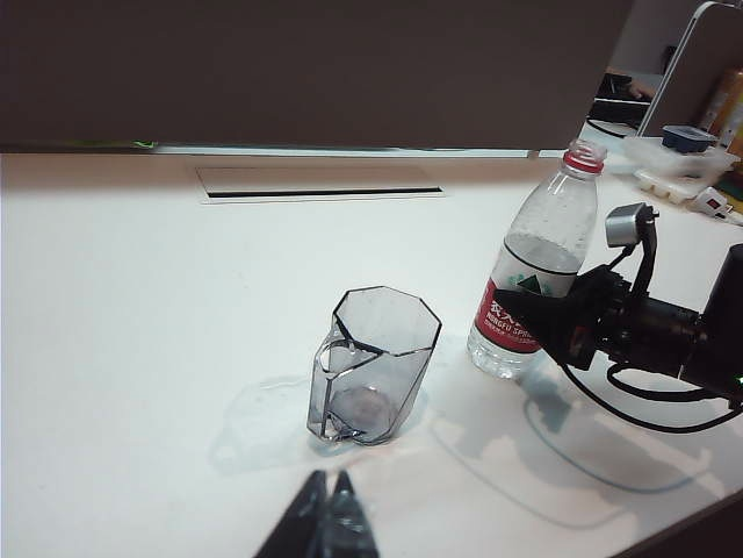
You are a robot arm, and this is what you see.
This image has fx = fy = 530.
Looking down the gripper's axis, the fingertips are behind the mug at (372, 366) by 21.6cm.
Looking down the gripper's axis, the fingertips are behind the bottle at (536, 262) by 32.2cm.
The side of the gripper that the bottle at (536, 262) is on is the right.
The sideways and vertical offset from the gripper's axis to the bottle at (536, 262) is 13.3cm right and 11.7cm down.
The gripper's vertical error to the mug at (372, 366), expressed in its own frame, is 14.3cm down.
